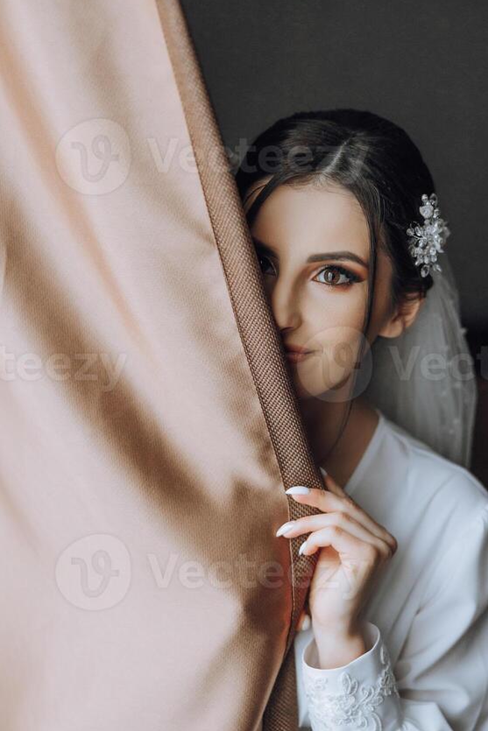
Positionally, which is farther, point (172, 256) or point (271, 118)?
point (271, 118)

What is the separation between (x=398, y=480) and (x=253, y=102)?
70 cm

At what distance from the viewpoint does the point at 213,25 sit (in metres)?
1.27

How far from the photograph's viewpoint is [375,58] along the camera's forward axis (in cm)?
130

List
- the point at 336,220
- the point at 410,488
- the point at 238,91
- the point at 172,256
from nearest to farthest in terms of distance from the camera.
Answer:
the point at 172,256 < the point at 336,220 < the point at 410,488 < the point at 238,91

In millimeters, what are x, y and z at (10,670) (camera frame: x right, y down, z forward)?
(-209, 273, 674)

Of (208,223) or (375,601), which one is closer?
(208,223)

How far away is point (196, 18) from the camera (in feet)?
4.19

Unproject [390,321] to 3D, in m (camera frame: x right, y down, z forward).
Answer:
(0.20, -0.06, 1.03)

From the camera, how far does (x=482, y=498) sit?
1.03 metres

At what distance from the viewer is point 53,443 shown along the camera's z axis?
65 centimetres

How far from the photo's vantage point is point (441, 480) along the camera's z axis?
1053 mm

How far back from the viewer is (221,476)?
680 mm

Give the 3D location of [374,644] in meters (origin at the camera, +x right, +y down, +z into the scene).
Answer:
(0.14, 0.31, 0.82)

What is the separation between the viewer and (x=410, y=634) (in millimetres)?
946

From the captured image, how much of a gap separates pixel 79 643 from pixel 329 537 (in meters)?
0.25

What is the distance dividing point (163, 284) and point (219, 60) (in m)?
0.78

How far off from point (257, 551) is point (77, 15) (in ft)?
1.63

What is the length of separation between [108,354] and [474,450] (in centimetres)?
85

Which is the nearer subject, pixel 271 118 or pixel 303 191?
pixel 303 191

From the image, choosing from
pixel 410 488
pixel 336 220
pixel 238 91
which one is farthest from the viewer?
pixel 238 91

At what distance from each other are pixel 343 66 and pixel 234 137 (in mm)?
221

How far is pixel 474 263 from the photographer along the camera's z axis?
54.3 inches
